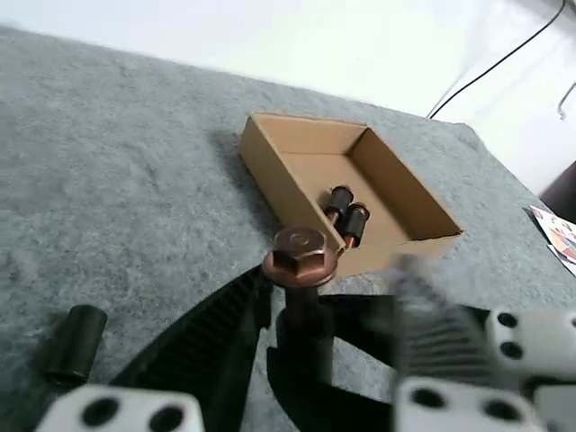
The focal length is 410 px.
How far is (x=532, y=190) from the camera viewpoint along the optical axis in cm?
109.7

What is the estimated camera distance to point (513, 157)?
0.924 meters

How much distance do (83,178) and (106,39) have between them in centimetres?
20.3

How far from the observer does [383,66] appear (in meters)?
0.568

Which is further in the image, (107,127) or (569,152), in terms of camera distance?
(569,152)

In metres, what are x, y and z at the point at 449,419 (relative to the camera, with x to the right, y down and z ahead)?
(0.027, 0.034, 0.068)

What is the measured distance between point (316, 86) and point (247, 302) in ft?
1.578

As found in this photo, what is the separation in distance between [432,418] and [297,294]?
4.7 centimetres

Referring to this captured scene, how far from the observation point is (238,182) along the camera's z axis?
33.5 cm

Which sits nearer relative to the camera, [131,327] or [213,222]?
[131,327]

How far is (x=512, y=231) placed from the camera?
1.612ft

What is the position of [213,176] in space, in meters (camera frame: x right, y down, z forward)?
(-0.060, -0.032, 0.327)

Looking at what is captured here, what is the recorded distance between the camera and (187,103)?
1.286 ft

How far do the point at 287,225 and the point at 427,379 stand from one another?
0.233 meters

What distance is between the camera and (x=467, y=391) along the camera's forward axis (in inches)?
2.93

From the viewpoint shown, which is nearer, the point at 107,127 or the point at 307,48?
the point at 107,127

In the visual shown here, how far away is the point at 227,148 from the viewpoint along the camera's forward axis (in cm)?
36.3

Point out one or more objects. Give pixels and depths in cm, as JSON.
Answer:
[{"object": "loose sleeve", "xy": [76, 342], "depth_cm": 18.0}, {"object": "bolt", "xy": [299, 255], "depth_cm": 10.2}]
